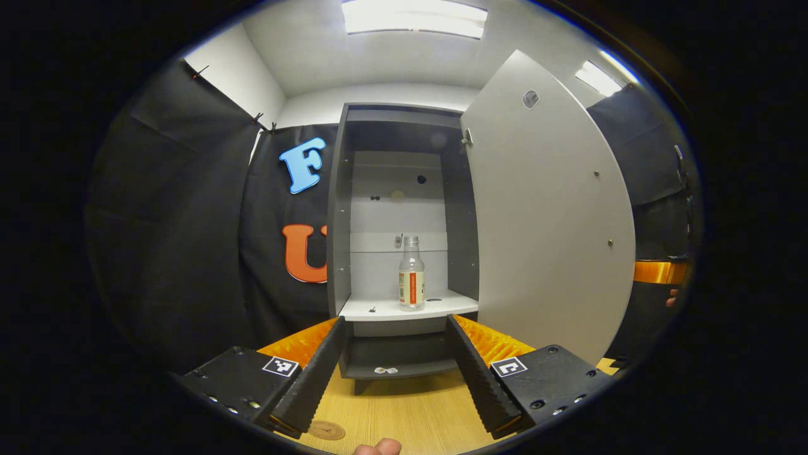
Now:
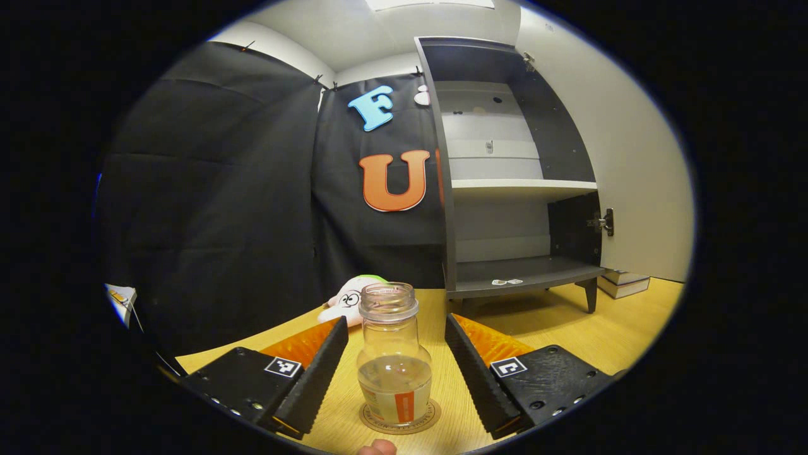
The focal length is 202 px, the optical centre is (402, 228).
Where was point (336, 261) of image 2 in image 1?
[267, 319]
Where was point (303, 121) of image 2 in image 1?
[235, 171]
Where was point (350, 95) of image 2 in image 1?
[283, 144]
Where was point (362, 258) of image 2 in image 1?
[290, 319]
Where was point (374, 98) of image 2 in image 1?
[305, 153]
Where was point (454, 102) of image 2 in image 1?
[374, 184]
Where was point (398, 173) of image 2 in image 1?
[317, 246]
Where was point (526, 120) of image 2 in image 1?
[445, 206]
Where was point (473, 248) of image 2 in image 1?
[374, 329]
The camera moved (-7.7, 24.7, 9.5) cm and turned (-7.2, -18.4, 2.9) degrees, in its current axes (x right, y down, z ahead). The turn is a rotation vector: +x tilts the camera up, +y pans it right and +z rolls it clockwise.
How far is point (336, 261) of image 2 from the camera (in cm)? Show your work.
Same point in image 1: (267, 319)
Lens distortion: too large to triangulate
Depth ≈ 84.4 cm
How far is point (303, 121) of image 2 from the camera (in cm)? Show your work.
Same point in image 1: (235, 171)
Lens distortion: too large to triangulate
Depth ≈ 77.9 cm
